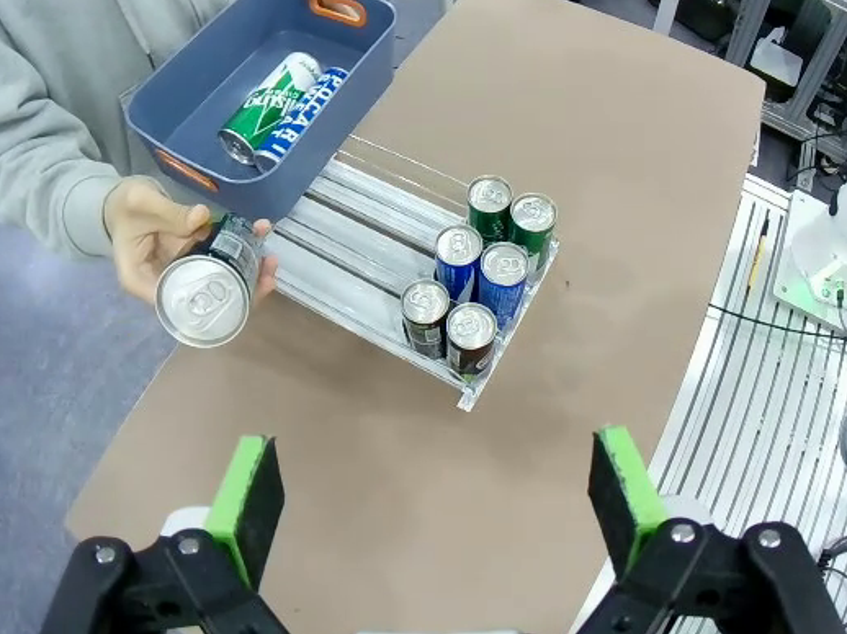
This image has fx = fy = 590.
With an aperture of 10 cm, is the gripper wide enough for the dark can @ x=425, y=299?
yes
To bring the dark can @ x=425, y=299 over to the green can @ x=298, y=71, does the robot need to move it down or up in the image?
up
